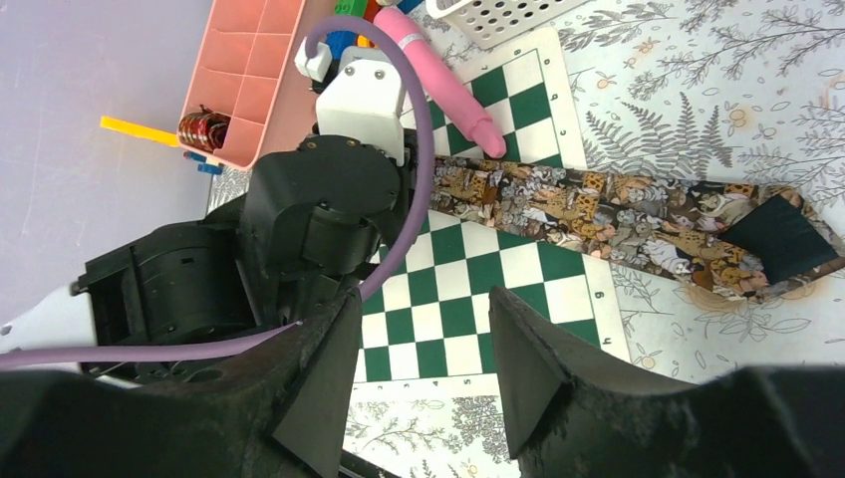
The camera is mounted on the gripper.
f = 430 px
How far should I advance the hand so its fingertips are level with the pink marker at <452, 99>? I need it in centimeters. Around 30.0 cm.
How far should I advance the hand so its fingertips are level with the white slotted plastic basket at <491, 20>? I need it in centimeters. Around 33.4 cm.
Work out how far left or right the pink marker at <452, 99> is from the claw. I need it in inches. Right: 1.0 in.
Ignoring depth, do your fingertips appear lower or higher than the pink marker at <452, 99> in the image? Lower.
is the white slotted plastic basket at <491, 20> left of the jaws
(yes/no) No.
